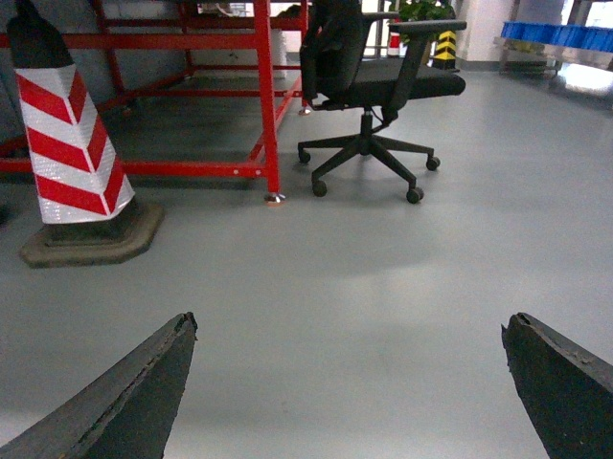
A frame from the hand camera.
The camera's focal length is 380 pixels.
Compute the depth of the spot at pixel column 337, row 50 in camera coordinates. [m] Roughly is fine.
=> Close to 1.31 m.
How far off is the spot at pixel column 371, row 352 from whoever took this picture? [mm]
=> It's 844 mm away.
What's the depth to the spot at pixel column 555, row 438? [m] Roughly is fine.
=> The camera is 0.08 m from the spot at pixel column 555, row 438.
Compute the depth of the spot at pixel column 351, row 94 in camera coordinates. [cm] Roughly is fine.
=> Close to 129 cm.
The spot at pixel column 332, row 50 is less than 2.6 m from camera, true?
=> yes
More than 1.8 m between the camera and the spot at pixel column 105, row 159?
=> no
